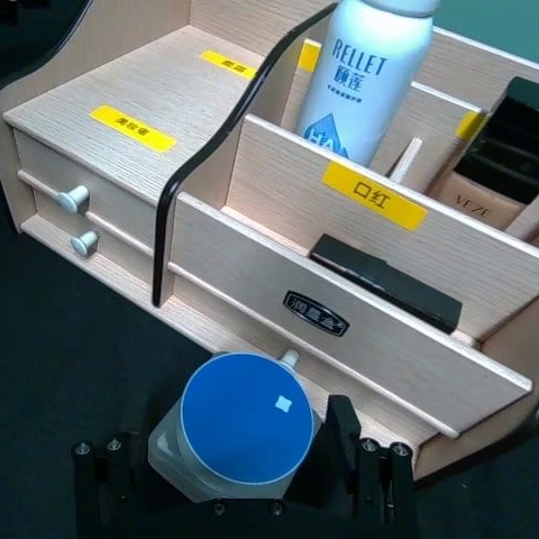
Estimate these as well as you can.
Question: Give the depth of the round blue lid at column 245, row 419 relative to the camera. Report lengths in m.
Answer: Around 0.173m.

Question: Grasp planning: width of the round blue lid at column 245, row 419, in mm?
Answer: It measures about 52mm.

